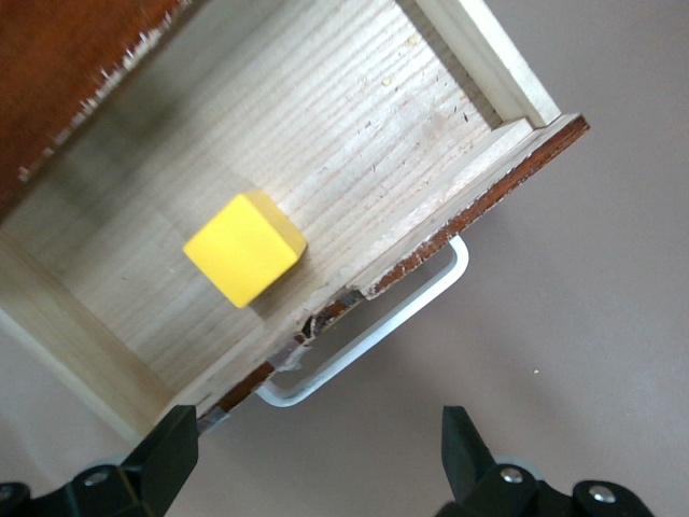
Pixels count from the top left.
(1) For this image, determine the depth of the spot at pixel (508,245). Reply in plain English.
Solution: The camera is separated from the spot at pixel (508,245) by 396 millimetres.
(2) i need the depth for the spot at pixel (136,425)
Reply in plain English.
Solution: The spot at pixel (136,425) has a depth from the camera of 259 millimetres.
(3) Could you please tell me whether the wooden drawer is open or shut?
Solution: The wooden drawer is open.
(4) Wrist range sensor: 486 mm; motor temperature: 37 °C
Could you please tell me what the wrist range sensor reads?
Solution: 486 mm
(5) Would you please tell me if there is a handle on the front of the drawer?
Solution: Yes, there is.
(6) Out of the block seen at (244,249) and the spot at pixel (587,299), which one is the farther away? Reply in plain English.
Solution: For the block seen at (244,249) versus the spot at pixel (587,299), the deeper object is the spot at pixel (587,299).
(7) Which object has the greater depth, the handle seen at (377,331) or the spot at pixel (608,460)? Reply in plain English.
Solution: Given the handle seen at (377,331) and the spot at pixel (608,460), the farther one from the lens is the spot at pixel (608,460).
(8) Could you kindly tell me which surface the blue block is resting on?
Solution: The block is actually yellow, and it is resting on the wooden bottom of the drawer.
